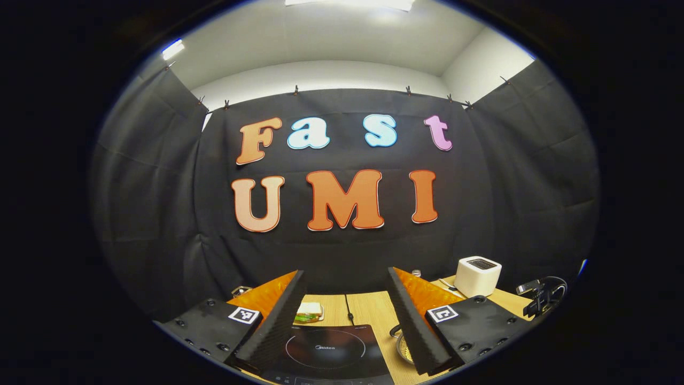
Input: I need to know: is point [321, 310] over 20 cm from the camera?
Output: yes
Input: Which is closer to the camera if you compare point [228, 219] and point [378, 319]?
Output: point [378, 319]
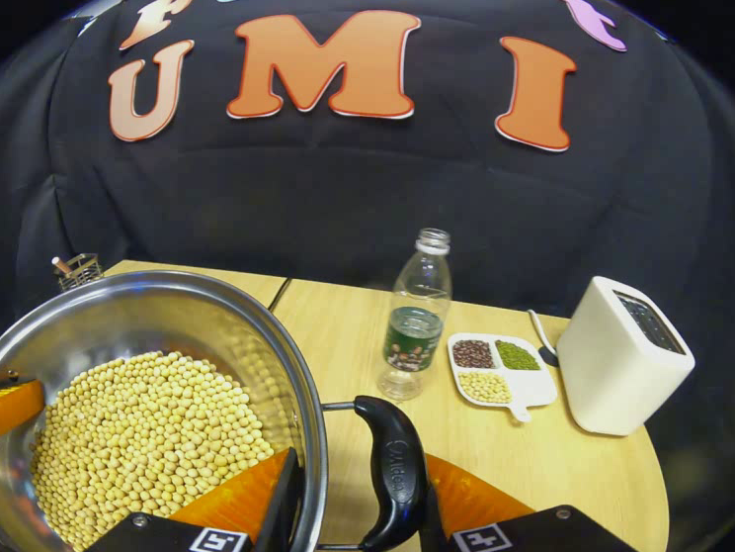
Input: I need to know: is point [427, 423] over 20 cm from the camera?
Output: yes
Input: Which is closer to the camera if you compare point [412, 103] and point [367, 182]?
Output: point [412, 103]
